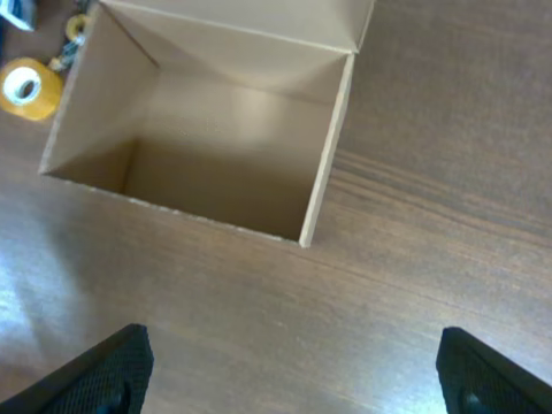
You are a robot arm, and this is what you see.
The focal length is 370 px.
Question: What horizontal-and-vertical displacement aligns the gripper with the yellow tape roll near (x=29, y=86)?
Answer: left 268 millimeters, up 26 millimeters

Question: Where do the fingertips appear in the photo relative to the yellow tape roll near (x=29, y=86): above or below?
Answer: below

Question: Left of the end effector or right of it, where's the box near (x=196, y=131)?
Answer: left

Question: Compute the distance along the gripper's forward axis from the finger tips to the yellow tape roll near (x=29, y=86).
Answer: approx. 311 millimeters

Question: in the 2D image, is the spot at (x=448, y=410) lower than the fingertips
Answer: yes

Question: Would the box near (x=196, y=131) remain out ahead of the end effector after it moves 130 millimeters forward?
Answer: yes

